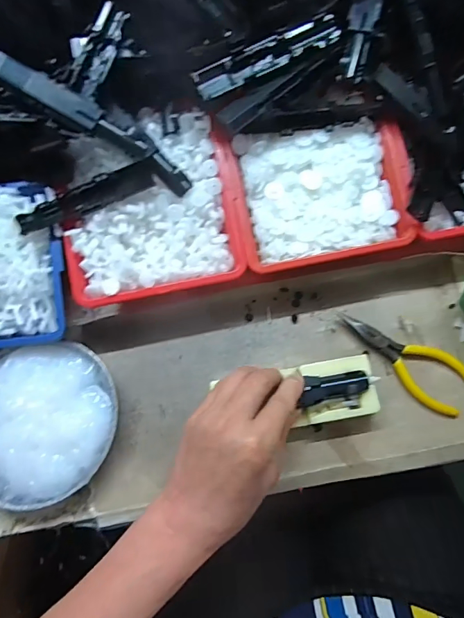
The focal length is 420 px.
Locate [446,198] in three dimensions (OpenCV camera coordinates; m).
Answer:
(0.194, -0.100, 0.372)

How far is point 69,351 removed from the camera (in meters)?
0.365

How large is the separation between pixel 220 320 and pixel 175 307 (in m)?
0.046

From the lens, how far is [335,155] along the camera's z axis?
0.363m

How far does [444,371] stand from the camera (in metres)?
0.365

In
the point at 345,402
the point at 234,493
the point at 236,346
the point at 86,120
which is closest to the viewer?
the point at 234,493

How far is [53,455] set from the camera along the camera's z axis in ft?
1.107

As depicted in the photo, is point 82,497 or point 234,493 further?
point 82,497

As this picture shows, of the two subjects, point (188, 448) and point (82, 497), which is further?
point (82, 497)

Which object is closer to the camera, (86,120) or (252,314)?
(86,120)

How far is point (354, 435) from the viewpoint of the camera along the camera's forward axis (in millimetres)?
351

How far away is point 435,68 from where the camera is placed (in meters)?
0.334

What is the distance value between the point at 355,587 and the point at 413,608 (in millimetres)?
48

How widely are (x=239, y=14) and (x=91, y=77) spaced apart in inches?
5.03

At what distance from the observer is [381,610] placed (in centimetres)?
34.1

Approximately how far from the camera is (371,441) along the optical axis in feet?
1.138

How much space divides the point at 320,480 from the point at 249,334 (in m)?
0.139

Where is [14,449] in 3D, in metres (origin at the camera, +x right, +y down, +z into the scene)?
(-0.175, 0.113, 0.339)

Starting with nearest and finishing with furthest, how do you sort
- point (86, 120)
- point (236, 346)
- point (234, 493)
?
1. point (234, 493)
2. point (86, 120)
3. point (236, 346)

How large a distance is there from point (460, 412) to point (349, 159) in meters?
0.241

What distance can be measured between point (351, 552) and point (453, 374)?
192 mm

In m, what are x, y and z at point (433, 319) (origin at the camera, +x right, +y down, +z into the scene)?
(0.187, 0.010, 0.381)

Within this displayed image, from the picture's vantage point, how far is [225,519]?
10.58 inches
